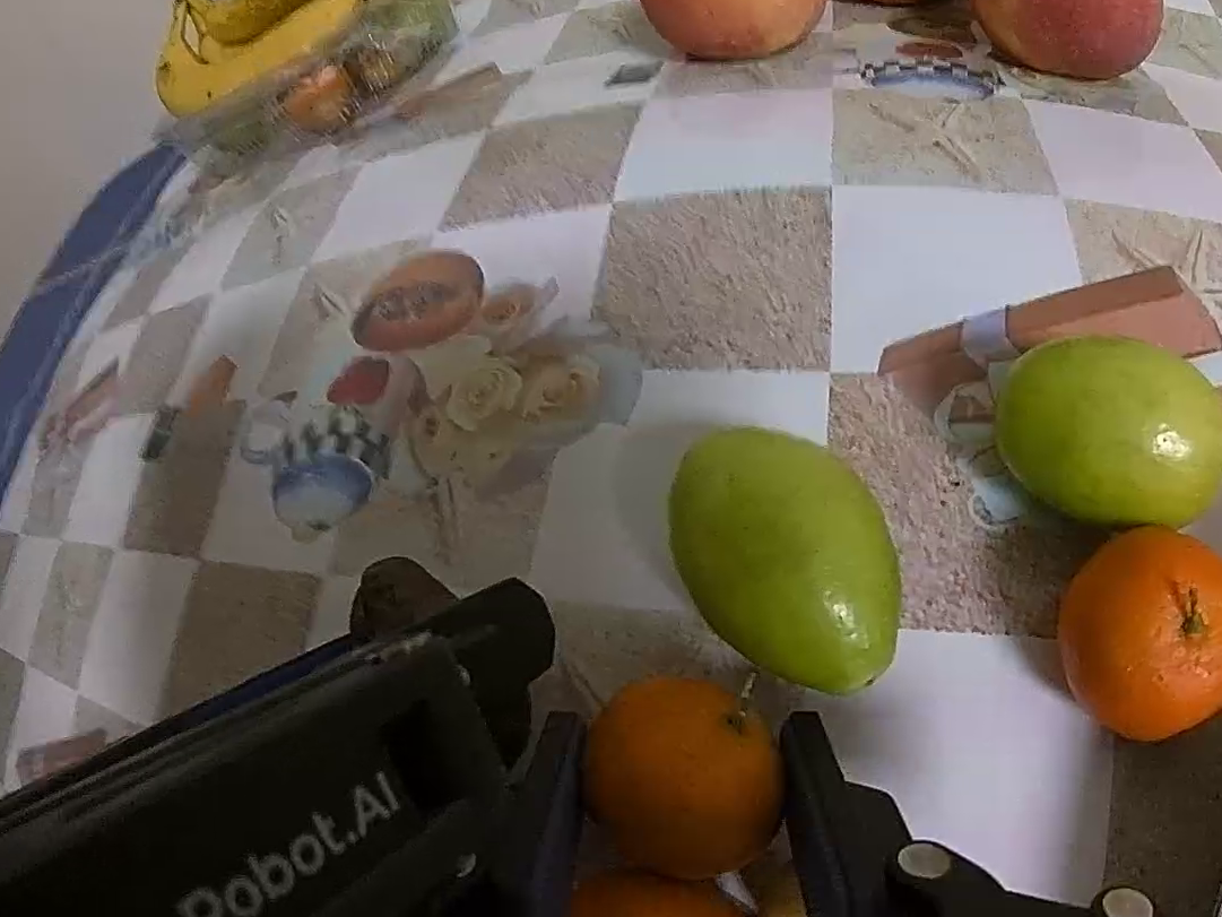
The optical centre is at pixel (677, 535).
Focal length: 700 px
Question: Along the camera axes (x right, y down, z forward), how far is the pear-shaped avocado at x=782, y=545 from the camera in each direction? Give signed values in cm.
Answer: 1.8, -0.2, 11.6

